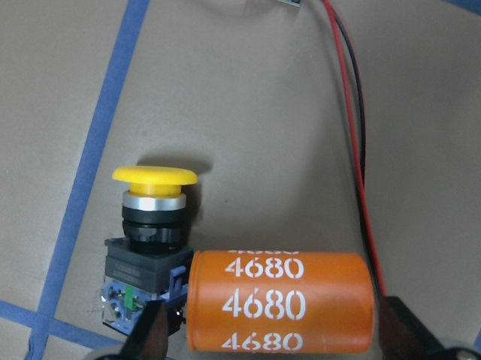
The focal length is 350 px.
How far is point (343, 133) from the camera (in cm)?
18.3
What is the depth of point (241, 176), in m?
0.186
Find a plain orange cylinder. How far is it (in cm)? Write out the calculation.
Location: (256, 301)
Opposite edges: (187, 300), (374, 303)
Size in the image = √((374 - 187)² + (303 - 300)²) = 187 px
True size ≈ 7.9 cm
Depth = focal length · true size / size in the image = 350 · 7.9 / 187 = 14.8 cm
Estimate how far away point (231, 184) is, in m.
0.186
